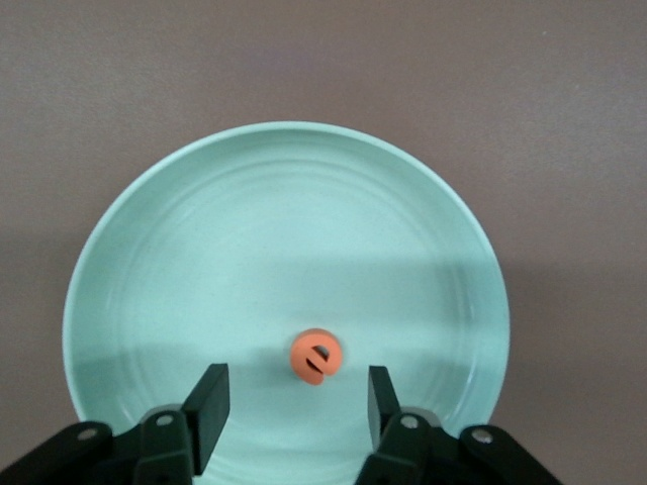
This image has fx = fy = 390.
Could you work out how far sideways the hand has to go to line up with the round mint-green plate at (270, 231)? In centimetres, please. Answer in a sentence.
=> The side offset from the fingertips to the round mint-green plate at (270, 231) works out to 1.5 centimetres left.
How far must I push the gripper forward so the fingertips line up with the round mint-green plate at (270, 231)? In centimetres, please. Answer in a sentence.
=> Depth-wise, along the approach, the round mint-green plate at (270, 231) lies in front of the fingers by 3.0 centimetres.
